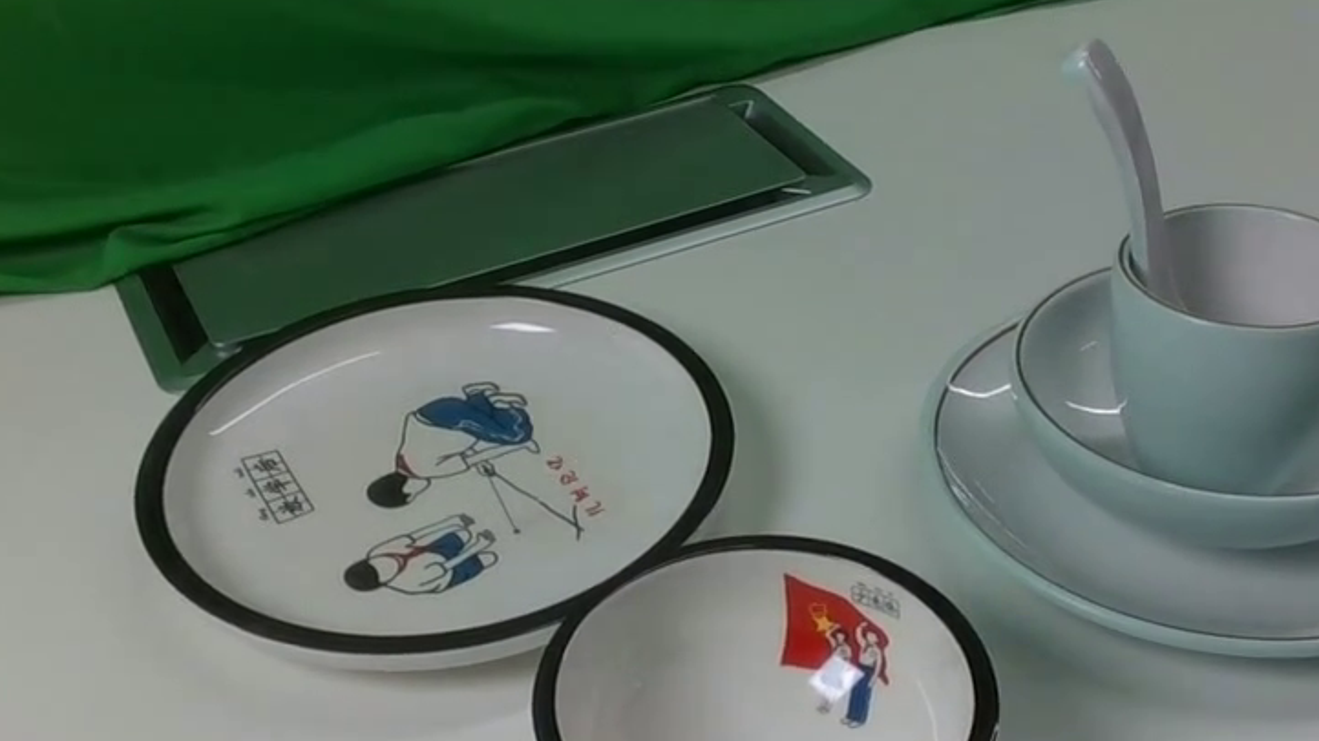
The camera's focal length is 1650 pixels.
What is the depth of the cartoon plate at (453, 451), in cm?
52.6
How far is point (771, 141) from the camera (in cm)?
73.7
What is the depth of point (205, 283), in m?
0.66
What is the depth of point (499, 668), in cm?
49.4
